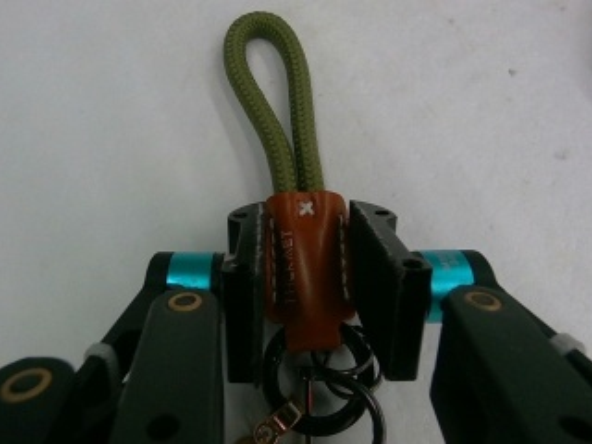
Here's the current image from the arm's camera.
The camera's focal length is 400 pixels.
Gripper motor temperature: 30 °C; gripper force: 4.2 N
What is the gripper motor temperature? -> The gripper motor temperature is 30 °C.
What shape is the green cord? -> A narrow loop.
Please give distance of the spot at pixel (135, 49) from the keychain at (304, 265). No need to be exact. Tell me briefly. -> About 4 inches.
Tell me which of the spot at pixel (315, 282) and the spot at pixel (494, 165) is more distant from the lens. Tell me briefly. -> The spot at pixel (494, 165).
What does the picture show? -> A gripper holds a keychain with a brown leather piece, a green cord loop and dark metal rings over a pale surface.
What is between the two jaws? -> It is a brown leather piece with light stitching, part of a keychain.
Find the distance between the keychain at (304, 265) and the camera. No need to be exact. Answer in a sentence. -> It's 3 inches away.
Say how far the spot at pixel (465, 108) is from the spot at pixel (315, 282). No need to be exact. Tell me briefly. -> About 3 inches, straight-line.
